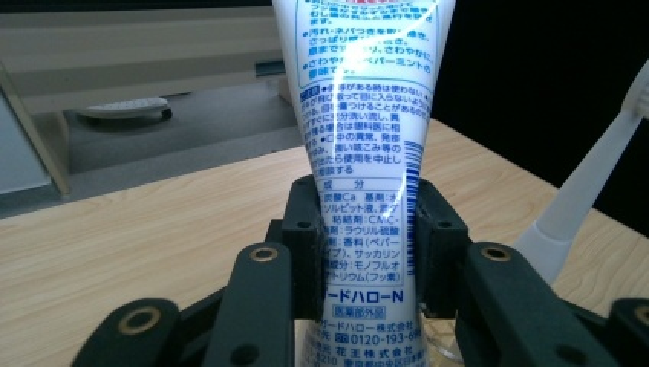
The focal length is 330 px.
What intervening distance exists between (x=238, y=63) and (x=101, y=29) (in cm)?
44.3

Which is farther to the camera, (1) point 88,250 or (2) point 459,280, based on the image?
(1) point 88,250

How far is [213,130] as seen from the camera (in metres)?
1.605

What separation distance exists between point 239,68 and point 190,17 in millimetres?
247

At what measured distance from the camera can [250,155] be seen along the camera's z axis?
1.457 m

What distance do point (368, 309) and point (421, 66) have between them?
0.208 feet

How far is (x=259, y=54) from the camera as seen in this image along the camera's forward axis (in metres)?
1.302

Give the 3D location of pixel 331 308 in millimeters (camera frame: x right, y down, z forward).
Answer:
(2, 31, 82)

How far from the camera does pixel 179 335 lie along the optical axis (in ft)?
0.194

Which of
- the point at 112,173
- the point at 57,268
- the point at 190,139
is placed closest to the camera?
the point at 57,268

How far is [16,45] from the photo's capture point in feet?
3.091

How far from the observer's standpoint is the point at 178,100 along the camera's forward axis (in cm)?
185.5

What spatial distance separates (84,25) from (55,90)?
0.781 ft

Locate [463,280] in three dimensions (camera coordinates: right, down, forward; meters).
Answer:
(0.031, 0.022, 0.075)

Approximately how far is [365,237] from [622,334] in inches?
1.96

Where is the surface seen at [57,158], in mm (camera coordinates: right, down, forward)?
(-984, -94, 1212)

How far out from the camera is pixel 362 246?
0.082 m

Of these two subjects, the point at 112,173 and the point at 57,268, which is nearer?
the point at 57,268

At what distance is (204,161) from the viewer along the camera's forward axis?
1.399 meters

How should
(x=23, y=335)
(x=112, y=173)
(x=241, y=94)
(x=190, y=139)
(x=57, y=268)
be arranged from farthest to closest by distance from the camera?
(x=241, y=94), (x=190, y=139), (x=112, y=173), (x=57, y=268), (x=23, y=335)

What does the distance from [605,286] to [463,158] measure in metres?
0.225

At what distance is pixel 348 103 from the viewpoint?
85 mm

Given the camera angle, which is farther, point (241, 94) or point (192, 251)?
point (241, 94)
